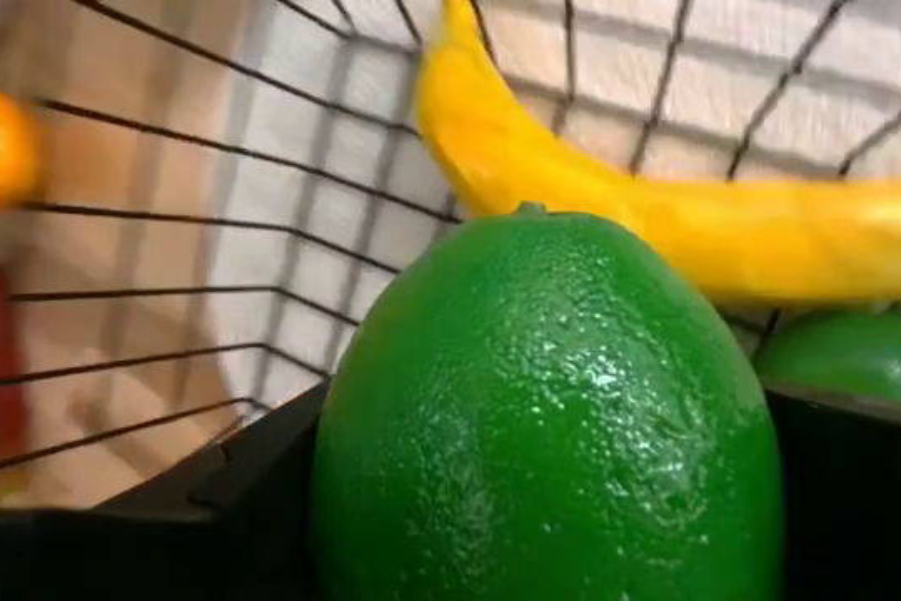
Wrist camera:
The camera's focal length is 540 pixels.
1. Horizontally in the photo, is the path from the green lime to the yellow banana to the right or to the left?
Left.
2. In image coordinates, must the yellow banana move up or down to reach the green lime?
Down.
